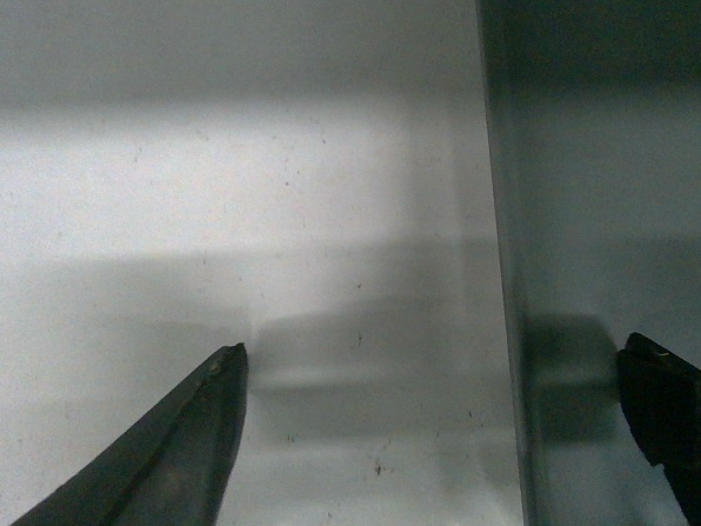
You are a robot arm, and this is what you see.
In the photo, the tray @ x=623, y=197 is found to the right of the gripper.
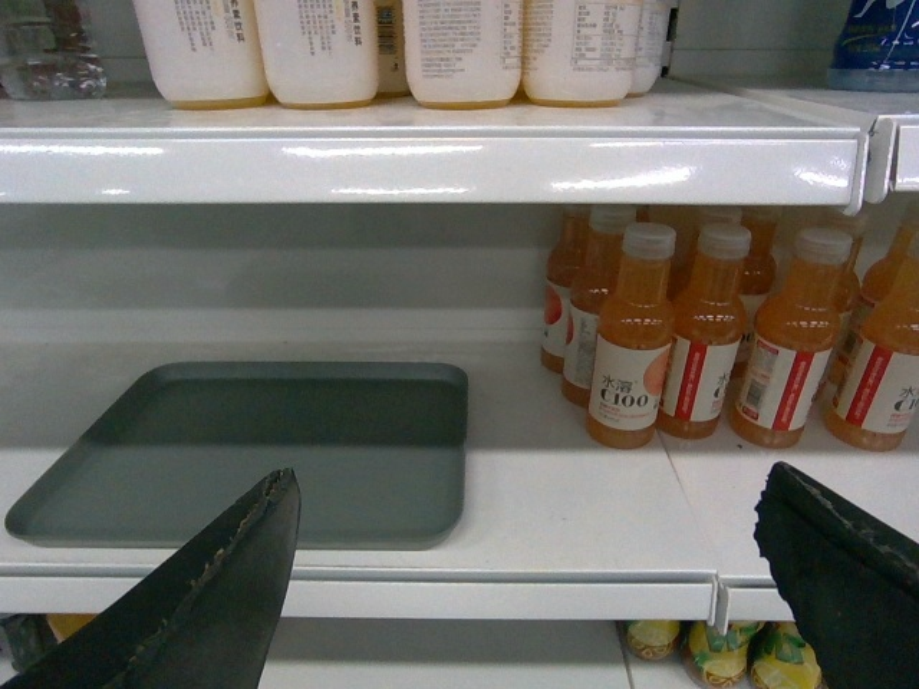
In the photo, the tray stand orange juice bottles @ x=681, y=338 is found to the right of the gripper.
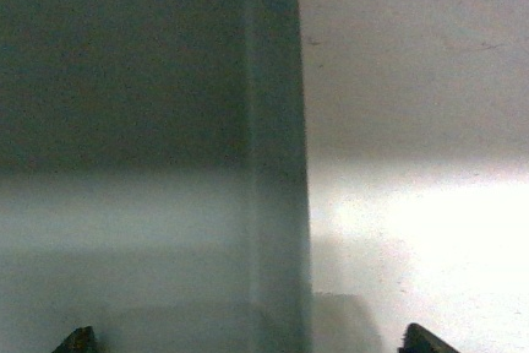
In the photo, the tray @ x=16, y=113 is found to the left of the gripper.
